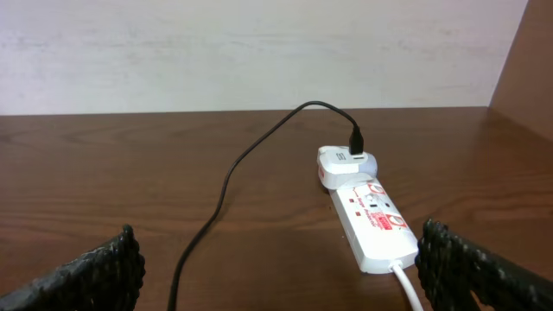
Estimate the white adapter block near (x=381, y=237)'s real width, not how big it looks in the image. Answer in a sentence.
The true width of the white adapter block near (x=381, y=237) is 2.4 inches.
